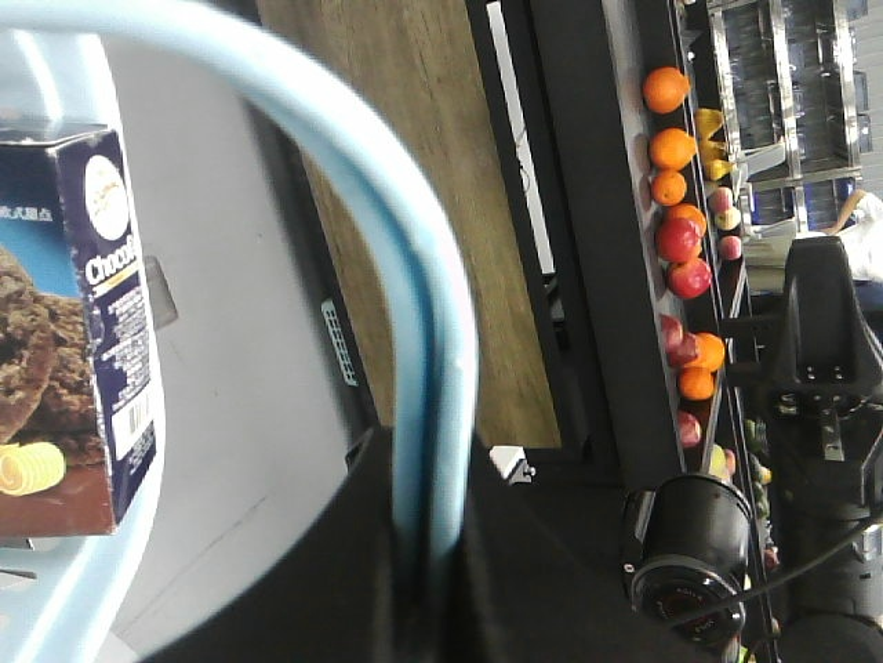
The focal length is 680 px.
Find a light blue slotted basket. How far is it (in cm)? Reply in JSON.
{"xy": [60, 620], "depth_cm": 23.0}
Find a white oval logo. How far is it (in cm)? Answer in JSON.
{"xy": [102, 183], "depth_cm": 19.1}
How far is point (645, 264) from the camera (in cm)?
104.0
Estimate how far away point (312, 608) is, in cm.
6.3
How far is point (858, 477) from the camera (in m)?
0.340
